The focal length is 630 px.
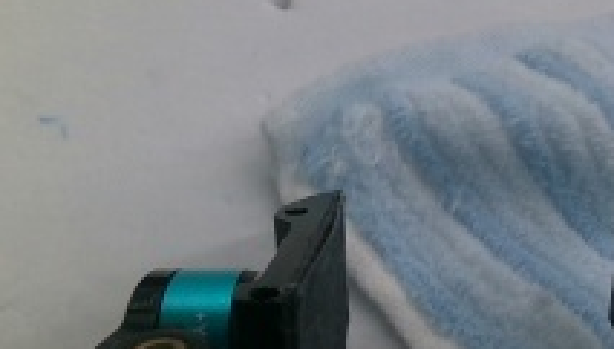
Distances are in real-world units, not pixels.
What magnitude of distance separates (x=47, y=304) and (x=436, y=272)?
0.07 metres

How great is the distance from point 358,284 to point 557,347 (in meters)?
0.04

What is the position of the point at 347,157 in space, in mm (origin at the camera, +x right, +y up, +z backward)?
(8, 3, -113)

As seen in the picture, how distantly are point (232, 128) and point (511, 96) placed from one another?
5.9 cm

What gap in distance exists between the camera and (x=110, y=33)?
0.15 meters

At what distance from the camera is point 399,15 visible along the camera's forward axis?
6.25 inches

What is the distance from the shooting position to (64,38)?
14.7 cm

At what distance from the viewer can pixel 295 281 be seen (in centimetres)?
7.3

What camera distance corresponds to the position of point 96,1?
0.502ft

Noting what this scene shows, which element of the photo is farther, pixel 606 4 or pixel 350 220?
pixel 606 4

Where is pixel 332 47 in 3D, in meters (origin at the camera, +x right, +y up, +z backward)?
(0.007, 0.030, -0.151)

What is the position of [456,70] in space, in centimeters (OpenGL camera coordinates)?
(3.3, 2.3, -13.4)

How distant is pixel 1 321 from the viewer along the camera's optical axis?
112mm

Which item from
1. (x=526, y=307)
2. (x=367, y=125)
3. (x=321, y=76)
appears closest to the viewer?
(x=526, y=307)

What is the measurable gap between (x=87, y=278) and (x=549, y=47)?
11.1 centimetres

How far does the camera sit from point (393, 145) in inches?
4.59

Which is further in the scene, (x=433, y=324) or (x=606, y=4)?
(x=606, y=4)

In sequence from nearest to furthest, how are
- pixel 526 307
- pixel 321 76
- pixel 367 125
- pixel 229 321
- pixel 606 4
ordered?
pixel 229 321 → pixel 526 307 → pixel 367 125 → pixel 321 76 → pixel 606 4

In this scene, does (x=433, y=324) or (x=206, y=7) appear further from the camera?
(x=206, y=7)

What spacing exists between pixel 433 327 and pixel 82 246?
6.5cm

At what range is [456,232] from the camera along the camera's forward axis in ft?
0.36

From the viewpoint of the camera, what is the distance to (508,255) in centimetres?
10.6
